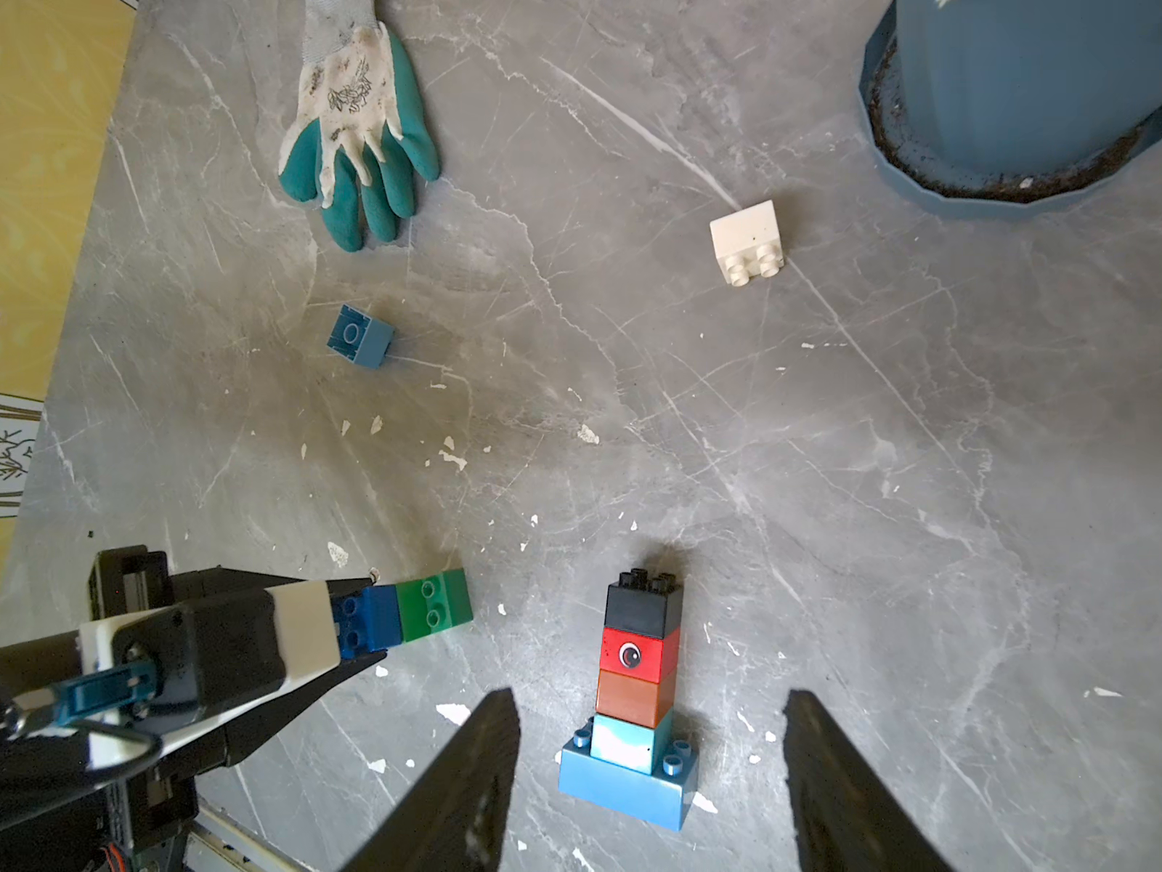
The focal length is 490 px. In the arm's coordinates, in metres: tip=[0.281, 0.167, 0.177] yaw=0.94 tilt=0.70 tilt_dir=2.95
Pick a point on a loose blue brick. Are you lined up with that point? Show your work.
Loose blue brick: at (359, 338)
Where the gripper would land if lowered straight down: (753, 597)
Error right in the picture ≈ -0.261 m
Error up in the picture ≈ 0.152 m
Picture right, in the arm's axes = (cos(yaw), sin(yaw)) = (cos(0.94), sin(0.94)) = (0.590, 0.808)
Picture up, in the arm's axes = (-sin(yaw), cos(yaw)) = (-0.808, 0.590)
Move = error right · picture right + error up · picture up = -0.261 · (0.590, 0.808) + 0.152 · (-0.808, 0.590) = (-0.277, -0.121) m
Target = tip + move = (0.281, 0.167) + (-0.277, -0.121) = (0.004, 0.046) m
Distance to move = √((-0.277)² + (-0.121)²) = 0.302 m
Lined up (within 0.02 m)? 0.302 ≥ 0.02, so no
